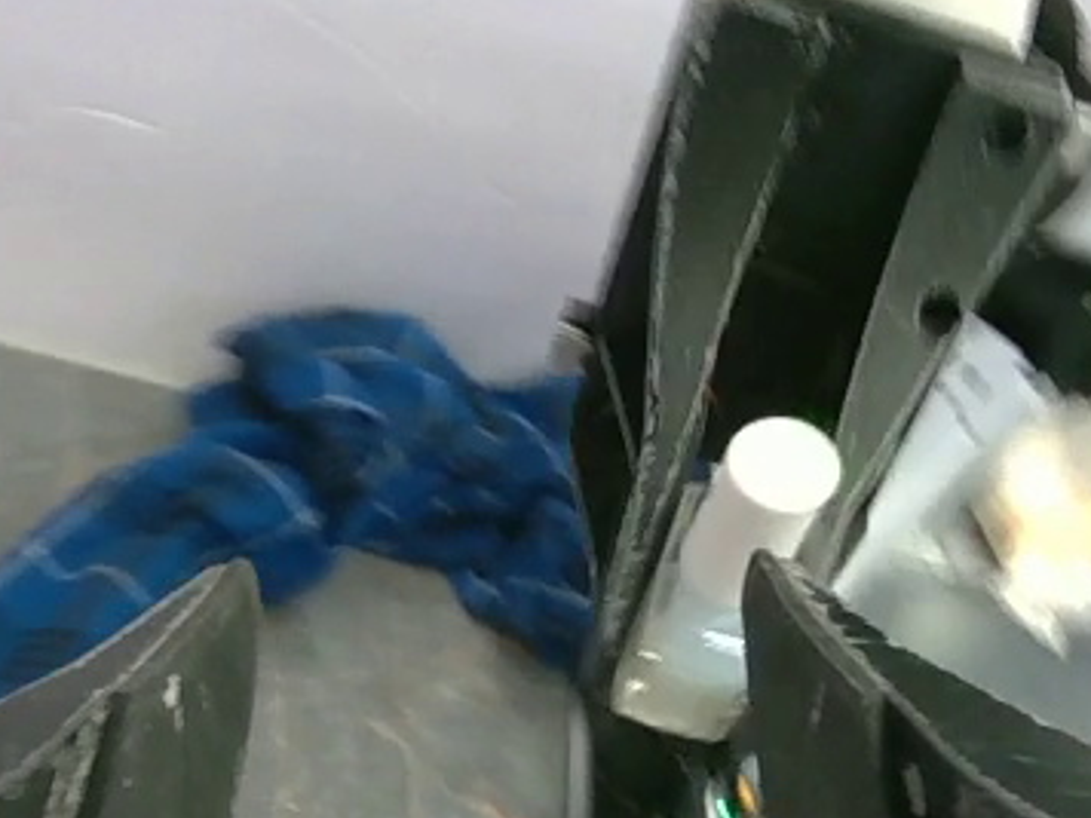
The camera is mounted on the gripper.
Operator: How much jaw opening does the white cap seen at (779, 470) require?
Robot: About 0.6 inches.
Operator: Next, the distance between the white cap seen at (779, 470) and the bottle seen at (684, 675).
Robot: About 1.8 inches.
